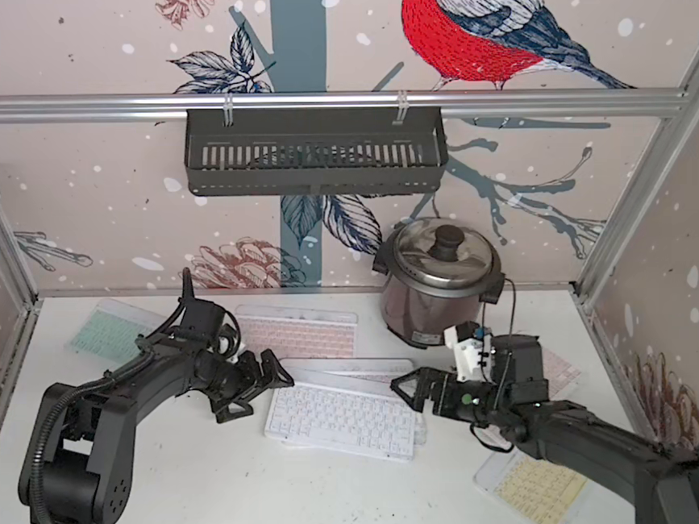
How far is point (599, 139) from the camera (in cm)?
101.0
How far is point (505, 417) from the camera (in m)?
0.73
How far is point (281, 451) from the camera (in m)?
1.00
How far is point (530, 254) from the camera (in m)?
1.21
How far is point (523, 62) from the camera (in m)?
0.92
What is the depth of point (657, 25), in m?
0.88
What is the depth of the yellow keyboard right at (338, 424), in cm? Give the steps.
Actual size ≈ 24.9 cm
Edge pixels: (265, 420), (411, 428)
Size in pixels = √((411 − 265)² + (428 − 420)²) = 146 px
Focal length ≈ 590 px
Distance = focal length × actual size / size in pixels = 590 × 24.9 / 146 = 100.6 cm
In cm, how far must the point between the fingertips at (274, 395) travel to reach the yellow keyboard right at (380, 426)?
19.0
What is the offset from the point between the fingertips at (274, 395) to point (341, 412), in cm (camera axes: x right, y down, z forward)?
11.5, 3.1, 1.6
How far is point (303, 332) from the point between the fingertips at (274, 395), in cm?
20.3
